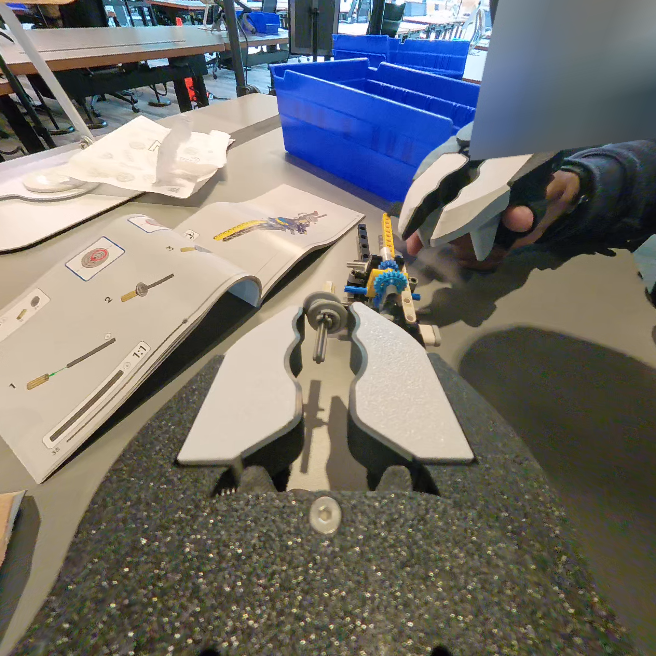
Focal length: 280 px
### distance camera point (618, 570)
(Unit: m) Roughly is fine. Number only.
0.14

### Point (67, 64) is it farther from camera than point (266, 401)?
Yes.

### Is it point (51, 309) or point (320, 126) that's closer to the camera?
point (51, 309)

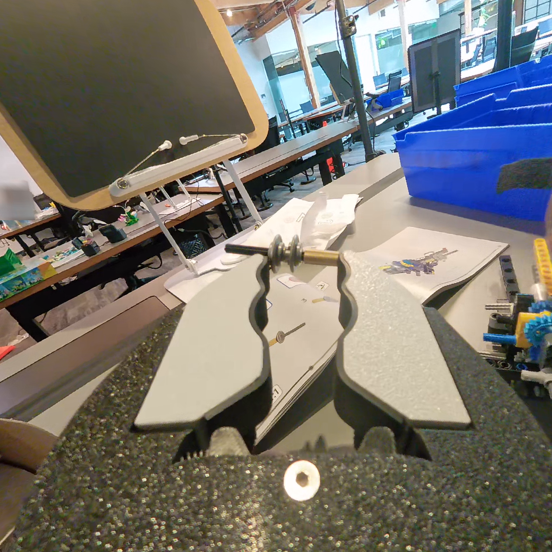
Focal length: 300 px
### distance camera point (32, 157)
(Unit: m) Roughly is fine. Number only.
0.38

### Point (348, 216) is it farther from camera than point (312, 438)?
Yes.

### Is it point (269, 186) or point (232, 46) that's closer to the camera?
point (232, 46)

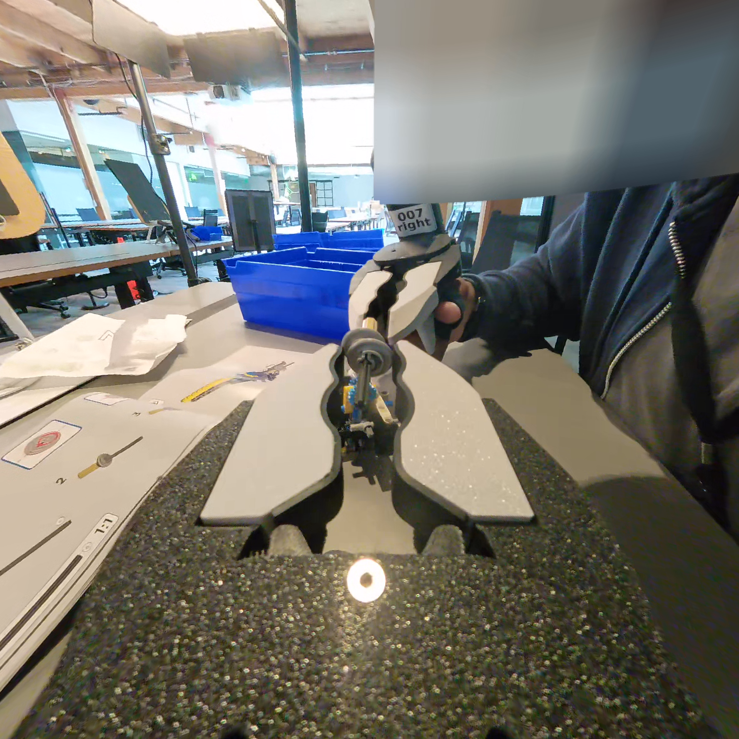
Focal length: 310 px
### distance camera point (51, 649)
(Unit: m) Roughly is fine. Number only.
0.14

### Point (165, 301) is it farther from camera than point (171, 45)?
No.

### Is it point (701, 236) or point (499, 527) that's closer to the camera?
point (499, 527)

